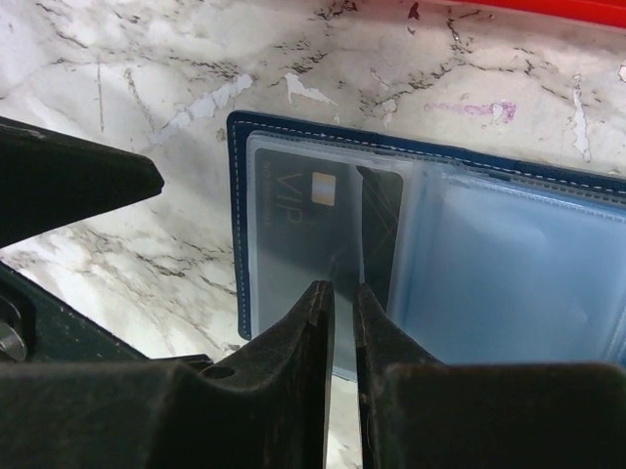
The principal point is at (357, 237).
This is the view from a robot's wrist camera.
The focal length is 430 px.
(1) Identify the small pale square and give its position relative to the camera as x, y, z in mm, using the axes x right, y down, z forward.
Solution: (-12, -19, 143)
